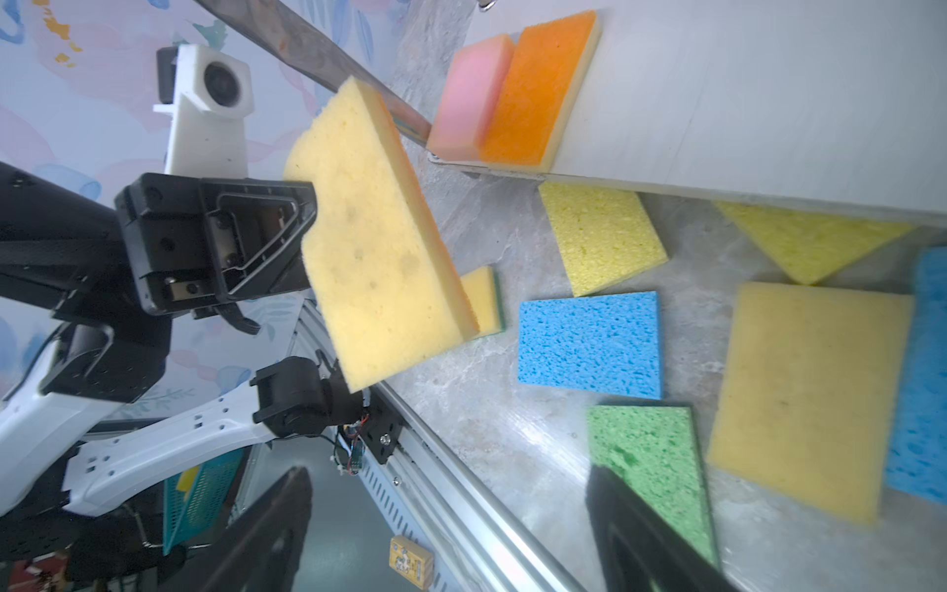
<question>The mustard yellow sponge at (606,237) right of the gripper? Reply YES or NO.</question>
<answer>YES</answer>
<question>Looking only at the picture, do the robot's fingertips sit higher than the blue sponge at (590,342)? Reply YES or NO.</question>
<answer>NO</answer>
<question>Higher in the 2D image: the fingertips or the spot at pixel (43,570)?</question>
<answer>the fingertips</answer>
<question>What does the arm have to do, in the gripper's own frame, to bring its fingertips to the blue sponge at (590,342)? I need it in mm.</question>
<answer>117 millimeters to the right, 74 millimeters down and 180 millimeters forward</answer>
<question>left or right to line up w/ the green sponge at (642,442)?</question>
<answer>right</answer>
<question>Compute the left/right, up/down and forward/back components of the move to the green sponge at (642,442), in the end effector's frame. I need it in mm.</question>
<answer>141 millimeters to the right, 115 millimeters down and 115 millimeters forward</answer>
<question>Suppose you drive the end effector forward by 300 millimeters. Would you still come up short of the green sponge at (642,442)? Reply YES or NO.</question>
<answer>NO</answer>
